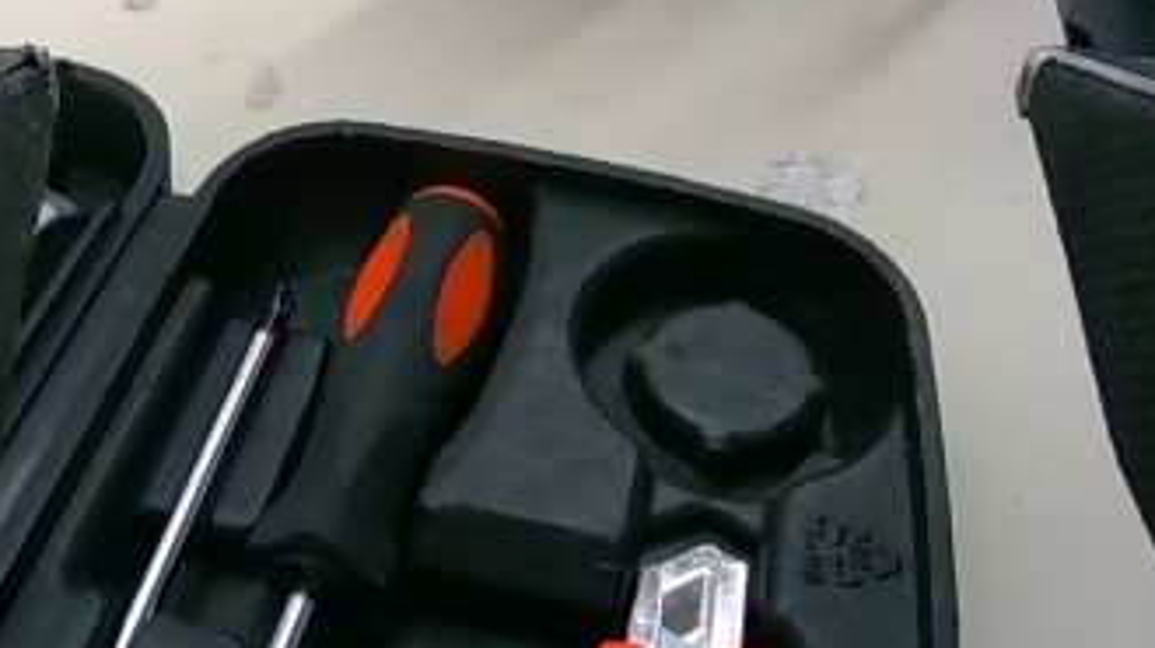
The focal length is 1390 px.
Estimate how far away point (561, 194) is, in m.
0.270
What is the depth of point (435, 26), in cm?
36.5
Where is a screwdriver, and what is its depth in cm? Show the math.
Pixel: (418, 309)
Opposite edges: (259, 519), (389, 571)
Apparent size = √((389 - 259)² + (571 - 519)²) = 140 px
True size ≈ 2.3 cm
Depth = focal length × true size / apparent size = 1390 × 2.3 / 140 = 22.8 cm
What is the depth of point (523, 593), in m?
0.221
